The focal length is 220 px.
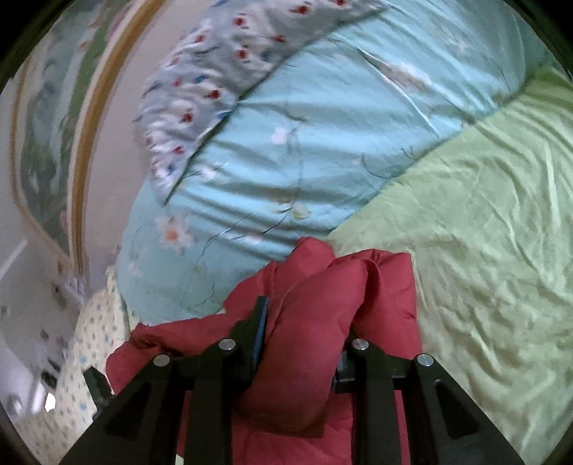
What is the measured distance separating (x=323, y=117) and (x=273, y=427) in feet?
1.15

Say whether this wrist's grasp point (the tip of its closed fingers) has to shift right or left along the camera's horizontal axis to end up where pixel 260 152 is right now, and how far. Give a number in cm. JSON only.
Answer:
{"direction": "left", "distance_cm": 4.8}

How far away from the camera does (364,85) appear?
10.03 inches

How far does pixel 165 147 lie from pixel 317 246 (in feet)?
1.05

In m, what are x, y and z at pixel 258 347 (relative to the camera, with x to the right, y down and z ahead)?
(-0.014, 0.043, 0.085)

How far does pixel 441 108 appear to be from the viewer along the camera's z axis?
23.7 centimetres

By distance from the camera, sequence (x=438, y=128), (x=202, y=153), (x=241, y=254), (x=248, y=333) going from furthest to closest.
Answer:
1. (x=241, y=254)
2. (x=202, y=153)
3. (x=438, y=128)
4. (x=248, y=333)

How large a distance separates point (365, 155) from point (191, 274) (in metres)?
0.43

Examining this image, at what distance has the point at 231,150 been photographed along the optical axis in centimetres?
33.3

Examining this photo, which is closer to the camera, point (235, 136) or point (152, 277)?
point (235, 136)

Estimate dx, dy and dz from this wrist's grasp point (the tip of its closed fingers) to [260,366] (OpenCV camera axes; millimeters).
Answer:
(-13, 10, -54)

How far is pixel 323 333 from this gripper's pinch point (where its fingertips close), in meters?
0.05

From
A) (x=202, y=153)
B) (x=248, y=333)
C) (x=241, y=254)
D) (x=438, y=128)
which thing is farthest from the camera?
(x=241, y=254)

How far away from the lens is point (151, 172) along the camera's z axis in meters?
0.36

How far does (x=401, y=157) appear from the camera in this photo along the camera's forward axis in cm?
28.7

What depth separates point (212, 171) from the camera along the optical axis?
348 mm

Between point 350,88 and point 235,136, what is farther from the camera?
point 235,136

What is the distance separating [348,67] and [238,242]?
366 mm

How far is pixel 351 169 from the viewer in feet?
1.02

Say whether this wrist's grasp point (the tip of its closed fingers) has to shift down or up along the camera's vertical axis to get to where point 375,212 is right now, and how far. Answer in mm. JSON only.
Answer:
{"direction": "up", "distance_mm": 85}

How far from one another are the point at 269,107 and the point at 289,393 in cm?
36.2

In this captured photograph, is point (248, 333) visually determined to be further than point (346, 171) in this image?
No

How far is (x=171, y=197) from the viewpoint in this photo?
364mm

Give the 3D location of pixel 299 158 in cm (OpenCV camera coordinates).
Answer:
(1.3, -13.1, 31.7)

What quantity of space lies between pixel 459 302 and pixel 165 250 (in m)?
0.52

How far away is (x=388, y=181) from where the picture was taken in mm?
314

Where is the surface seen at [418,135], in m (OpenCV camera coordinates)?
(0.195, -0.167, 0.264)
